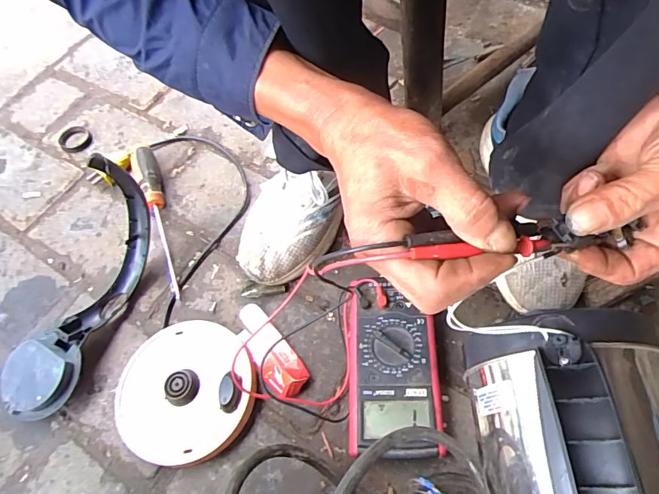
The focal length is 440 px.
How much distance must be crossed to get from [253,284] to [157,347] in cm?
12.6

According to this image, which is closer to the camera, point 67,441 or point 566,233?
point 566,233

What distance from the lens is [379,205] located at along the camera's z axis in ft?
0.75

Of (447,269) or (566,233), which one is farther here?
(566,233)

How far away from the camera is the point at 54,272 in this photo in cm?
58.8

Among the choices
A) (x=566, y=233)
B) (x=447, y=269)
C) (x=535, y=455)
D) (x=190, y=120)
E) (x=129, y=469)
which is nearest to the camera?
(x=447, y=269)

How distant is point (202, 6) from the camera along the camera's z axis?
0.27m

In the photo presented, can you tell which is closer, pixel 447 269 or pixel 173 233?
pixel 447 269

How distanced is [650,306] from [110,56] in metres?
0.89

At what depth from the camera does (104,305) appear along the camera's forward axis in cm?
54.3

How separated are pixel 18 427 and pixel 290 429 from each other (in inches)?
12.30

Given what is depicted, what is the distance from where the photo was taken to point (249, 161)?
2.060ft

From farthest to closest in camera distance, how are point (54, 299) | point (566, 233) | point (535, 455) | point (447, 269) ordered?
point (54, 299) > point (535, 455) > point (566, 233) > point (447, 269)

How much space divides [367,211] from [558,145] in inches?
7.16

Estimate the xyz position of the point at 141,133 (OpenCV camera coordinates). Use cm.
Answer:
(-28.3, -17.2, 67.2)

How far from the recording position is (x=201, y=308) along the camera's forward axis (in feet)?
1.72

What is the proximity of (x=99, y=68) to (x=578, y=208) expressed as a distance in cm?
80.1

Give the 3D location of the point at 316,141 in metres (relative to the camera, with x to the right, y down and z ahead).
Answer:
(-0.008, -0.067, 0.278)

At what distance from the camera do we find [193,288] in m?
0.54

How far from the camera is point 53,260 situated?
23.41 inches

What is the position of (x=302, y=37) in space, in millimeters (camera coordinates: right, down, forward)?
(-16, -127, 265)

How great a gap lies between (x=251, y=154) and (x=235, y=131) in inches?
2.06

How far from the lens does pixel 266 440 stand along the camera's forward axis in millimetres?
450
